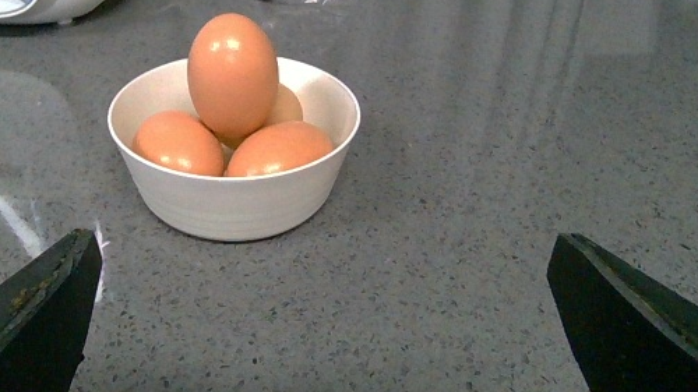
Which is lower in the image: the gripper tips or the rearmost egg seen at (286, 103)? The gripper tips
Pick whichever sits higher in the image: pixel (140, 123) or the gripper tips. Pixel (140, 123)
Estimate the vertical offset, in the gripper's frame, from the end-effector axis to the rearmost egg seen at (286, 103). Down 6.6 centimeters
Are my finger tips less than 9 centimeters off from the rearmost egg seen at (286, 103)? No
